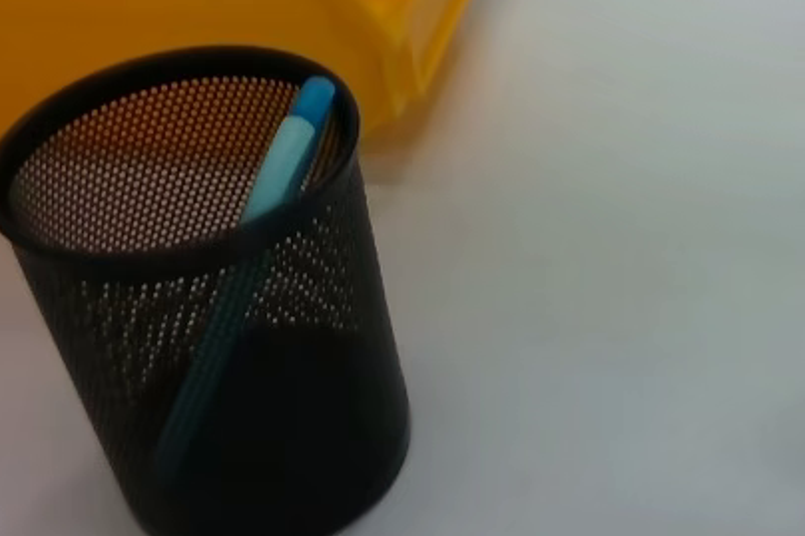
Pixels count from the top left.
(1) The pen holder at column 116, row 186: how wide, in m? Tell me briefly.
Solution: Maybe 0.074 m.
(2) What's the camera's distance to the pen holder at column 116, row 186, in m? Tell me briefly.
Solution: I'd estimate 0.303 m.
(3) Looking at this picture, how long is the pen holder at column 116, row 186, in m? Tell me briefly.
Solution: It comes to about 0.127 m.
